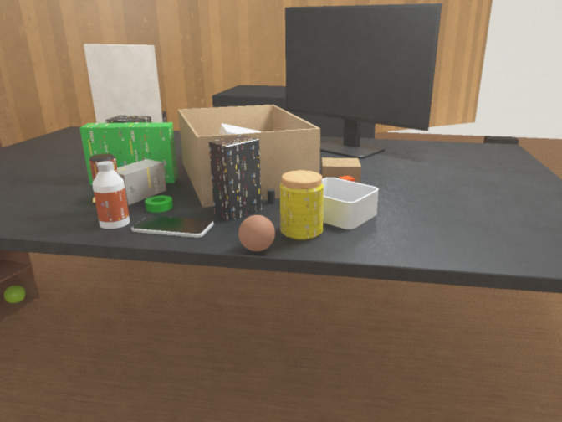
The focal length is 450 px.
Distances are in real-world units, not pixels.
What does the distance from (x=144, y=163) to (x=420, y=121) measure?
824 mm

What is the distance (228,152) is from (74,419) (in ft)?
3.510

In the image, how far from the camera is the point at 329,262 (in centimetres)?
83.0

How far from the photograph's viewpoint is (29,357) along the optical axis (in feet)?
5.755

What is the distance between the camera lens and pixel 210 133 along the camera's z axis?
4.715 feet

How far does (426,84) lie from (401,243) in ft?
2.173

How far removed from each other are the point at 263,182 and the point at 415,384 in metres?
0.946

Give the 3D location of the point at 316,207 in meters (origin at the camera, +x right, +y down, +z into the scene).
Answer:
(0.071, -0.008, 0.895)

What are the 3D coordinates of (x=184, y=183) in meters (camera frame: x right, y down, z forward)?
(-0.264, -0.075, 1.265)

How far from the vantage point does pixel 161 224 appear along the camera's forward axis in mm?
981

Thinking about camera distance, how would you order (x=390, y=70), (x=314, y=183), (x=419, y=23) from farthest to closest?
1. (x=390, y=70)
2. (x=419, y=23)
3. (x=314, y=183)

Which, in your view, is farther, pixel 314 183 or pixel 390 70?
pixel 390 70

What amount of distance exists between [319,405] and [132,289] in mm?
1117

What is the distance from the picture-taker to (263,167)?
1.106 metres

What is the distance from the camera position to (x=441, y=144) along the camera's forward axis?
5.494ft

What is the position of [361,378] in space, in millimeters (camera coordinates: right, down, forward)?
(286, 591, 1584)

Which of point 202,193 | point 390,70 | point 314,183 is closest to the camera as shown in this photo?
point 314,183

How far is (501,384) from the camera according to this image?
5.006ft

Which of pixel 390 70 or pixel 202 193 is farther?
pixel 390 70

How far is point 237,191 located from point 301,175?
0.553 feet

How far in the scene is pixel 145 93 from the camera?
2.378m

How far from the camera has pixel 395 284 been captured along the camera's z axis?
2.162 metres
